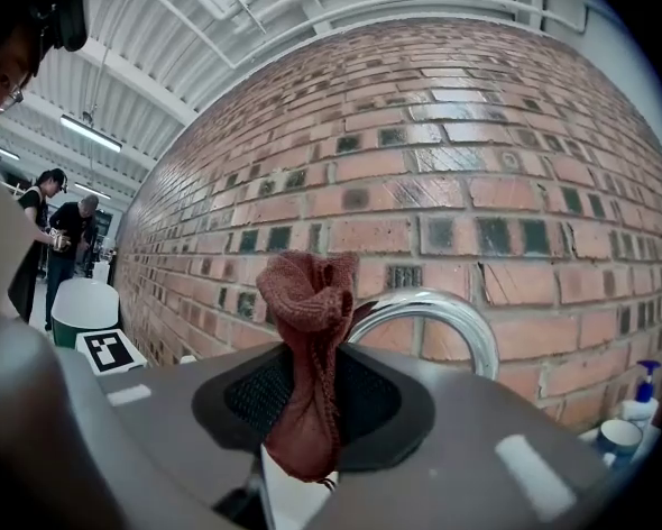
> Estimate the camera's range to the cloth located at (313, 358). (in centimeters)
9.5 centimeters
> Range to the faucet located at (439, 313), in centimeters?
10.8 centimeters
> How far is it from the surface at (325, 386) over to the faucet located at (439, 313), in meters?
0.091 meters
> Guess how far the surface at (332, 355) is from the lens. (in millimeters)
96 millimeters
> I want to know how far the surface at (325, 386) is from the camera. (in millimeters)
93 millimeters
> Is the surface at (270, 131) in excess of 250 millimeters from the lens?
yep
